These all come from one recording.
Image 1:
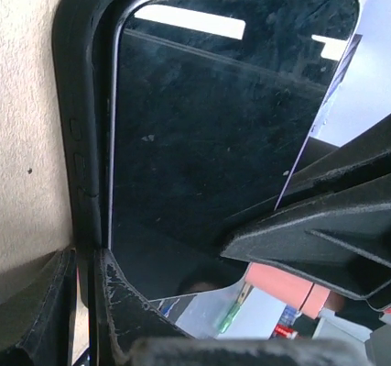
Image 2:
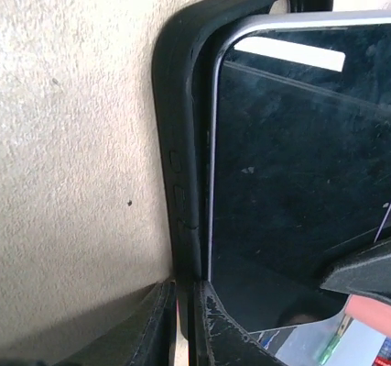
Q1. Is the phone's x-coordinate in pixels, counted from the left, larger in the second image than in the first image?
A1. yes

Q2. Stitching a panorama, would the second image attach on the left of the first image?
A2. yes

